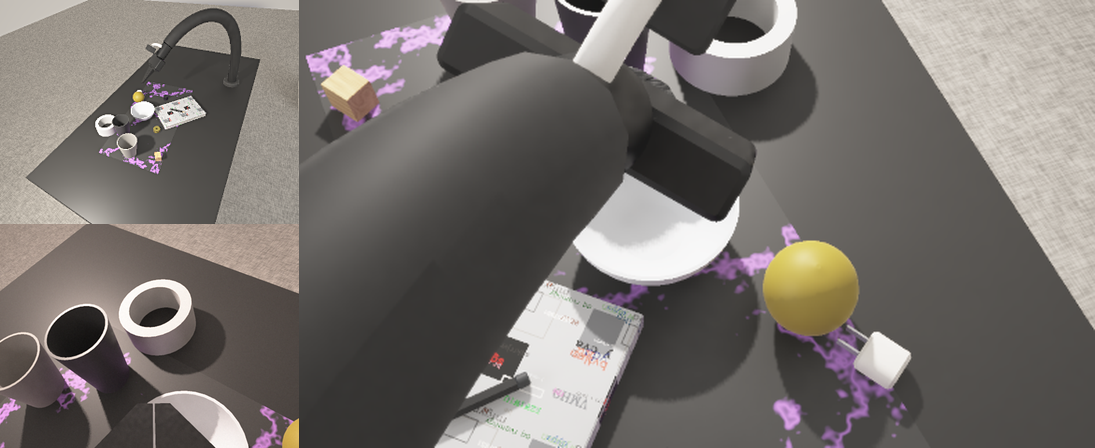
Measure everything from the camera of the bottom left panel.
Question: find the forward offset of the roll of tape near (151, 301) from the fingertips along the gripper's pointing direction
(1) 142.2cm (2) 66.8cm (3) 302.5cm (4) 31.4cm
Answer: 4

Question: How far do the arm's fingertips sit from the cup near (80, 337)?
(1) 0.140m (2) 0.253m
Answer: 2

